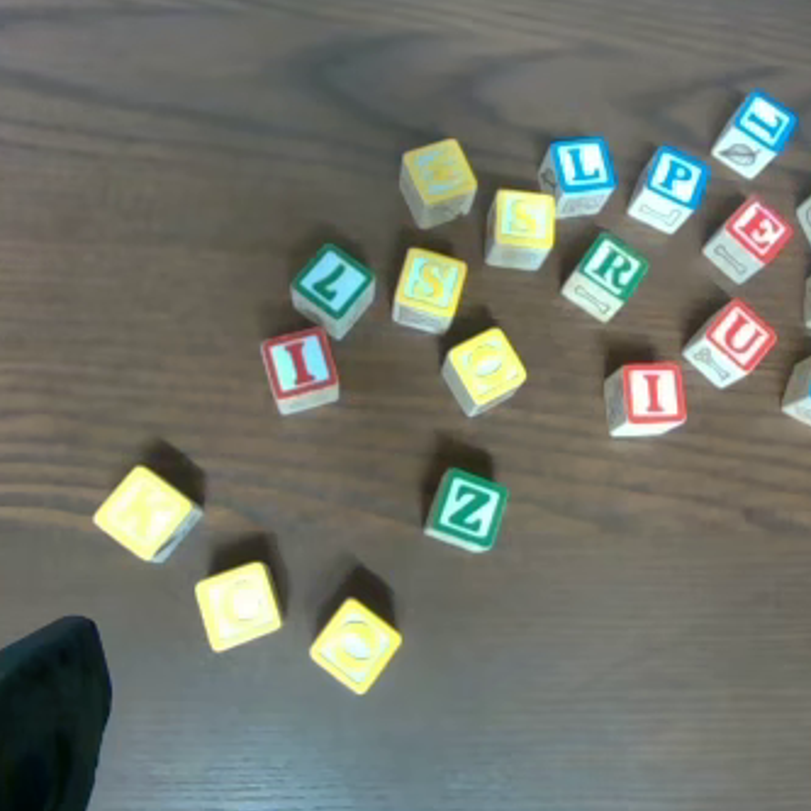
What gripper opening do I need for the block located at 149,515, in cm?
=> 3.4 cm
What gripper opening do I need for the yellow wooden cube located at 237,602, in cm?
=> 3.1 cm
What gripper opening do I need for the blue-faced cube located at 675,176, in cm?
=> 3.4 cm
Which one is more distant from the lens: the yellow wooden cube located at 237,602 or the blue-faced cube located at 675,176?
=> the blue-faced cube
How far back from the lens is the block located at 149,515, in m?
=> 0.338 m
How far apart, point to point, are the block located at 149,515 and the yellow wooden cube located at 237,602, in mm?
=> 53 mm
